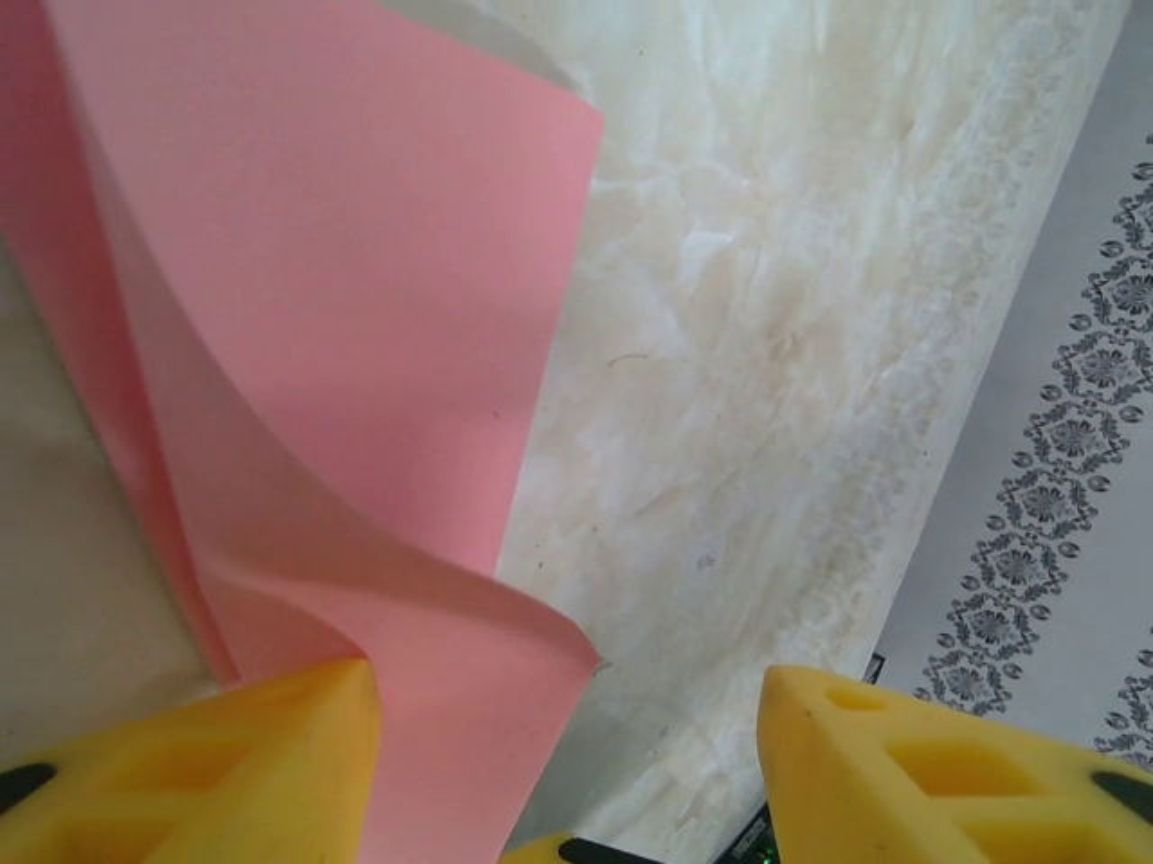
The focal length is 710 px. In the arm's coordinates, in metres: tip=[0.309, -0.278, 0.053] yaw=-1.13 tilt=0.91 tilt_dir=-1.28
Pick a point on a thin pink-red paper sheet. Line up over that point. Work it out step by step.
Thin pink-red paper sheet: at (290, 225)
Spot straight below the gripper: (408, 587)
Error right in the image: about -0.004 m
Error up in the image: about 0.056 m
Image right, in the arm's axes = (cos(yaw), sin(yaw)) = (cos(-1.13), sin(-1.13)) = (0.427, -0.904)
Image up, in the arm's axes = (-sin(yaw), cos(yaw)) = (0.904, 0.427)
Move = error right * image right + error up * image up = -0.004 * (0.427, -0.904) + 0.056 * (0.904, 0.427) = (0.049, 0.028) m
New position = tip + move = (0.309, -0.278) + (0.049, 0.028) = (0.358, -0.250) m
Distance to move = sqrt(0.049^2 + 0.028^2) = 0.056 m
Already lined up (within 0.02 m)? 0.056 >= 0.02, so no
